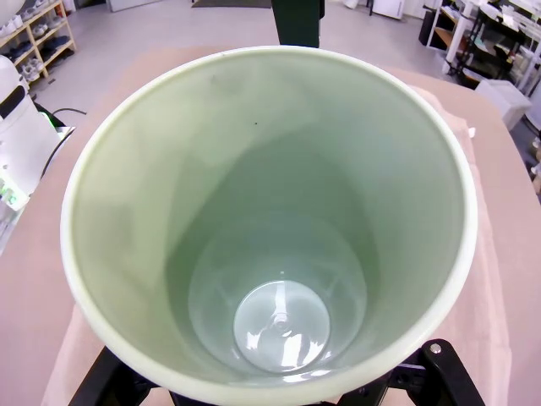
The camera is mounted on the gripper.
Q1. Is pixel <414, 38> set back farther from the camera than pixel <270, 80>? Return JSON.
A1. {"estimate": true}

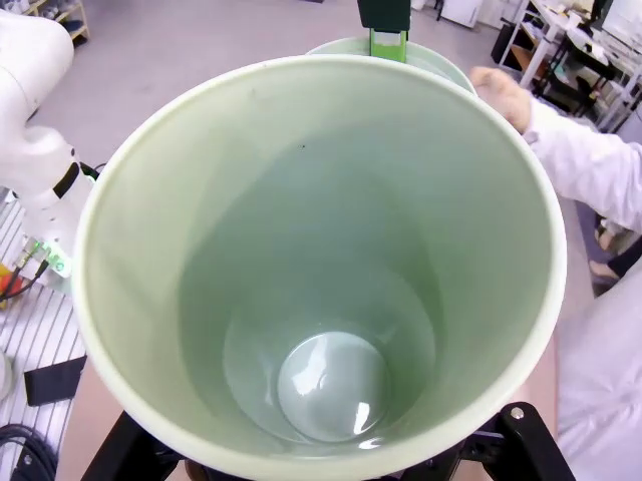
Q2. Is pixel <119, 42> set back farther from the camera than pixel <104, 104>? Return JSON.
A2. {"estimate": true}

